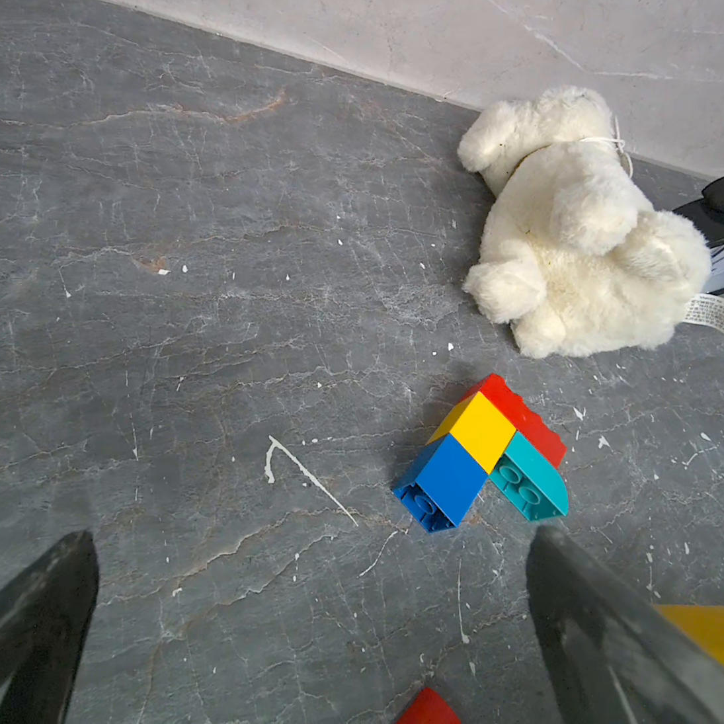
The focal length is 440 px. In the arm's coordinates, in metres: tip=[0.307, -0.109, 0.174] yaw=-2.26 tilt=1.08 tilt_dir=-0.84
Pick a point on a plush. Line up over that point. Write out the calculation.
Plush: at (571, 225)
Going straight down, the gripper lands at: (224, 597)
Gap right in the picture: about 0.182 m
Gap up in the picture: about 0.182 m
Picture right, in the arm's axes = (cos(yaw), sin(yaw)) = (cos(-2.26), sin(-2.26)) = (-0.636, -0.772)
Picture up, in the arm's axes = (-sin(yaw), cos(yaw)) = (0.772, -0.636)
Move = gap right * picture right + gap up * picture up = 0.182 * (-0.636, -0.772) + 0.182 * (0.772, -0.636) = (0.025, -0.256) m
Goal = tip + move = (0.307, -0.109) + (0.025, -0.256) = (0.332, -0.365) m
Length of the move = sqrt(0.025^2 + (-0.256)^2) = 0.257 m
Already lined up (within 0.02 m)? 0.257 >= 0.02, so no
